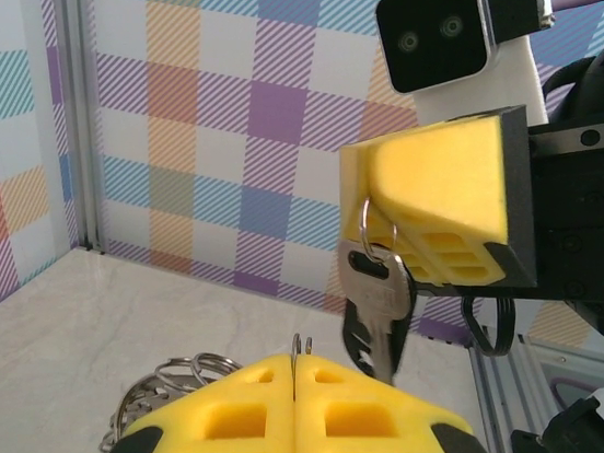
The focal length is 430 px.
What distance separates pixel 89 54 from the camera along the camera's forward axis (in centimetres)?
67.5

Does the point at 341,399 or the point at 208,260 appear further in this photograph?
the point at 208,260

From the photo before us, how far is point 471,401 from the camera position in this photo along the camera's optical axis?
1.971ft

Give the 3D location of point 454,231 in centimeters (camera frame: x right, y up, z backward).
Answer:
(3.9, -0.1, -11.1)

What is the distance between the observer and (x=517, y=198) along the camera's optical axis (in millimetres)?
120

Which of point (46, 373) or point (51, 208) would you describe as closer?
point (46, 373)

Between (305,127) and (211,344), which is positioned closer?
(211,344)

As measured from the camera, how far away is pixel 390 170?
106 mm

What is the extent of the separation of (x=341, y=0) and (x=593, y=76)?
1.460 ft

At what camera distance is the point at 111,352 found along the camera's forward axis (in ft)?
1.896

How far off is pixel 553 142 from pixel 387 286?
10.0cm

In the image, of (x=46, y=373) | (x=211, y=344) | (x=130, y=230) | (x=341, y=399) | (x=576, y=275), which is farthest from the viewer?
(x=130, y=230)

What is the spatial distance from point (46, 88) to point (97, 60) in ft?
0.301

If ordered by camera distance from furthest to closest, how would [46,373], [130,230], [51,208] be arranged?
[130,230], [51,208], [46,373]

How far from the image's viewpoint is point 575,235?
0.145 m

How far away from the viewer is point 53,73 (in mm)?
656

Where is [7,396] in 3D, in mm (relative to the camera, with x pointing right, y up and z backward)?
(-348, -201, -497)

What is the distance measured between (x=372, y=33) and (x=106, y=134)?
0.479 metres

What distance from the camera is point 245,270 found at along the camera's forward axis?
0.811 m

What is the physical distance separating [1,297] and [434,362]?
67.6 centimetres

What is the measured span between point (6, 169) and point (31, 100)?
0.110m

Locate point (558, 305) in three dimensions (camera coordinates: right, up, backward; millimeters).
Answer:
(418, -129, -707)

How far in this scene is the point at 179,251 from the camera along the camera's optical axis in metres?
0.823
